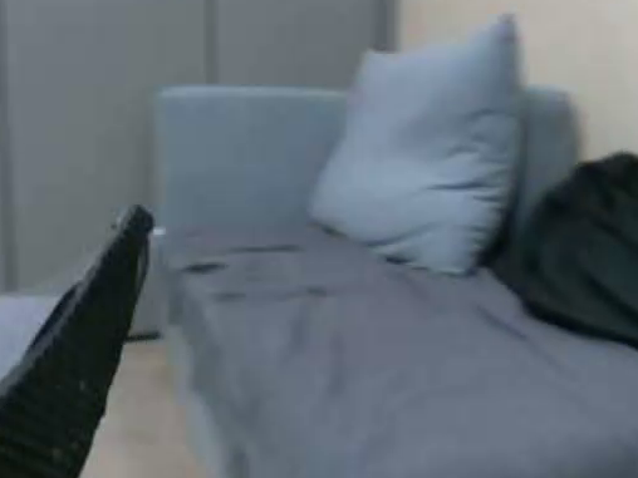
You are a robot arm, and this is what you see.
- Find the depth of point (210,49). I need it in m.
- About 1.84 meters.
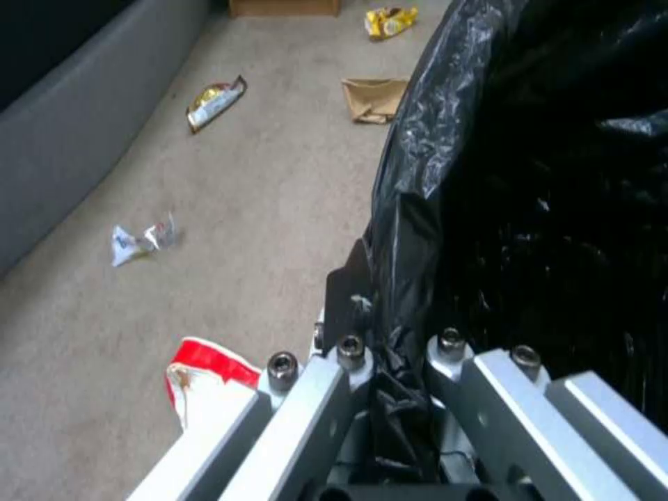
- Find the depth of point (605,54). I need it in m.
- About 0.15 meters.
